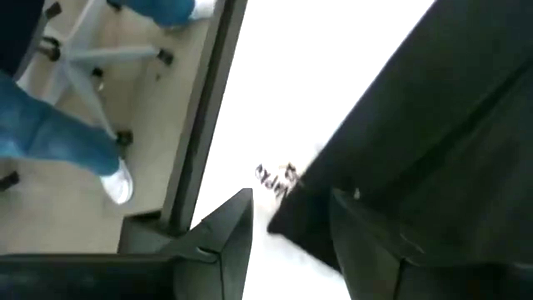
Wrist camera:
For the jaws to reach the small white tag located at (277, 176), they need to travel 0.6 centimeters to the left, 0.1 centimeters up and 1.6 centimeters forward.
